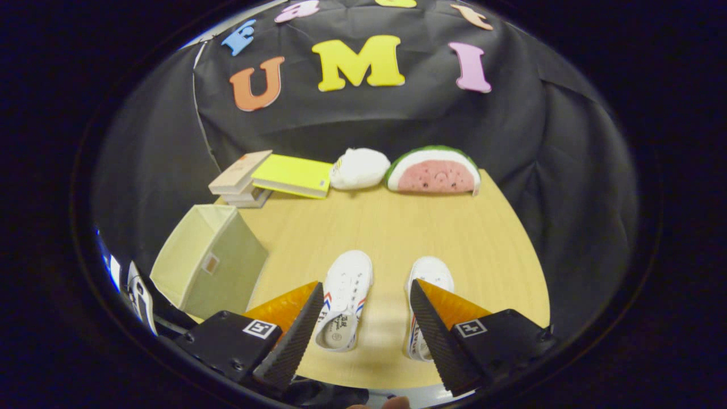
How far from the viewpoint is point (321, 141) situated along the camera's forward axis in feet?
2.32

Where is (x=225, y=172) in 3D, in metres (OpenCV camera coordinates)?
(-0.517, -0.149, 0.493)

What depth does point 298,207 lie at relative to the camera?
1.724 feet

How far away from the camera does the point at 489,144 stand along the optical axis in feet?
2.00

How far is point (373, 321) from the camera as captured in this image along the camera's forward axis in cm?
25.1

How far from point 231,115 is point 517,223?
125.4 centimetres

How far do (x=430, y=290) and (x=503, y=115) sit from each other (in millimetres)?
818

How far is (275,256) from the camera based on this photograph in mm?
385

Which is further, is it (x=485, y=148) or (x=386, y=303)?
(x=485, y=148)

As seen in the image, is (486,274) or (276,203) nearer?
(486,274)

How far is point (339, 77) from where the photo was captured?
511 millimetres

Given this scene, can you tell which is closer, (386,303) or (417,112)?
(386,303)

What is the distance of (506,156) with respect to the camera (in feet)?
2.03

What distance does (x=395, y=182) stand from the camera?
52.7 cm

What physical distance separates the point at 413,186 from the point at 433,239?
200 mm

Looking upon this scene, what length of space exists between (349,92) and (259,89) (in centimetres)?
42.3

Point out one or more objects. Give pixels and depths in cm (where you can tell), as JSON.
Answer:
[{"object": "pale beige fabric storage box", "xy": [207, 258]}, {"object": "watermelon-slice plush", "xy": [434, 170], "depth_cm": 47.1}, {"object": "light wood table", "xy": [488, 243], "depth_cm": 34.8}, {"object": "white plush", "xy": [359, 168], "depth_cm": 51.4}]

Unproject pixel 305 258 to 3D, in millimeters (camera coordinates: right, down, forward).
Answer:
(-141, 127, 377)
